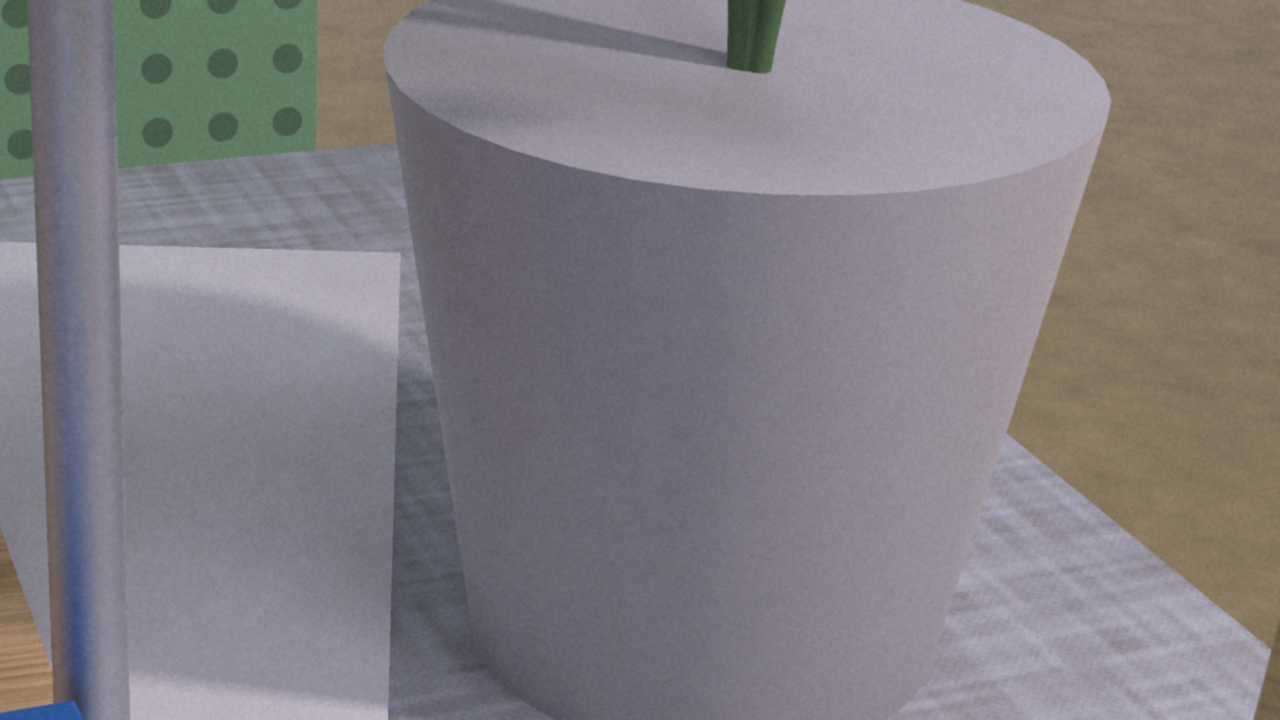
Prompt: Guess how far the point at (x=450, y=74) is from the lens.
A) 855 millimetres
B) 1779 millimetres
C) 411 millimetres
D) 3701 millimetres
Response: C

Prompt: how far away is the point at (x=1159, y=349) from the camera in this shot
A) 4431 millimetres
B) 1644 millimetres
C) 2699 millimetres
D) 1001 millimetres
Response: C

Prompt: What is the depth value of the point at (x=728, y=274)?
A) 213 millimetres
B) 380 millimetres
Response: B

Prompt: Now determine: the point at (x=871, y=339) or the point at (x=1058, y=368), which is farther from the camera?
A) the point at (x=871, y=339)
B) the point at (x=1058, y=368)
Response: B

